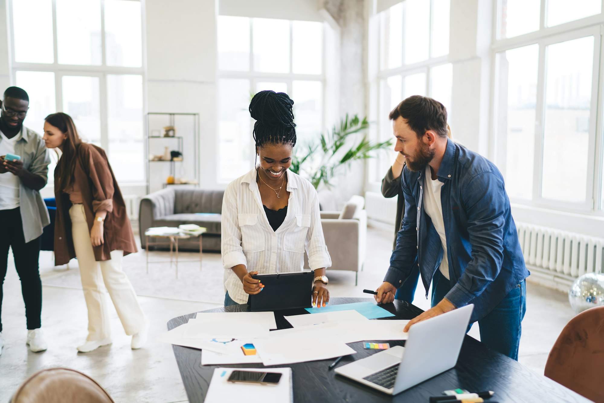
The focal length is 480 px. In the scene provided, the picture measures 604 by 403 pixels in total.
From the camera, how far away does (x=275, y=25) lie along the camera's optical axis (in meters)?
8.73

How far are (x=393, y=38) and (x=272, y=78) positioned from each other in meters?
2.24

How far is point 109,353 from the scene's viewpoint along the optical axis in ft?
10.5

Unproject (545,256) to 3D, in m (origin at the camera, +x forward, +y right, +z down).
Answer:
(4.78, 2.41, 0.54)

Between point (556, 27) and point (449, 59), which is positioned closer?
point (556, 27)

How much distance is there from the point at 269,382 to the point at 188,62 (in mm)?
7533

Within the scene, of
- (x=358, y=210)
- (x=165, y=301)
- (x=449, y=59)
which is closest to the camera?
(x=165, y=301)

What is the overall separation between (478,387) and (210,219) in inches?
215

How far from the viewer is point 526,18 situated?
5.35 m

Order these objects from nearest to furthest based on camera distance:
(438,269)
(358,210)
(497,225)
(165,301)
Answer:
(497,225) < (438,269) < (165,301) < (358,210)

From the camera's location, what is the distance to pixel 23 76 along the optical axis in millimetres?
7875

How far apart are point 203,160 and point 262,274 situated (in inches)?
266

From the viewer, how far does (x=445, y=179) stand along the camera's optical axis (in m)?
1.72

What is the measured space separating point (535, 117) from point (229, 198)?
4.48m

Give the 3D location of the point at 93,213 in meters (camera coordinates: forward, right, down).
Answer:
(3.04, -1.31, 0.08)

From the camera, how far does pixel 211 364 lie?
1.33 m

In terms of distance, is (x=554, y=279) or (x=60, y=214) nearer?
(x=60, y=214)

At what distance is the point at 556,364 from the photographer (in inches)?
61.0

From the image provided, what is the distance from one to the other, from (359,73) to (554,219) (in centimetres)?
476

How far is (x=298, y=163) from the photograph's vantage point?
20.6ft

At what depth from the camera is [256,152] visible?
72.5 inches

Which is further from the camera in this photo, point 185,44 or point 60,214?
point 185,44

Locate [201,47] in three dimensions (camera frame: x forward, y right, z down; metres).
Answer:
(8.01, -1.66, -2.54)
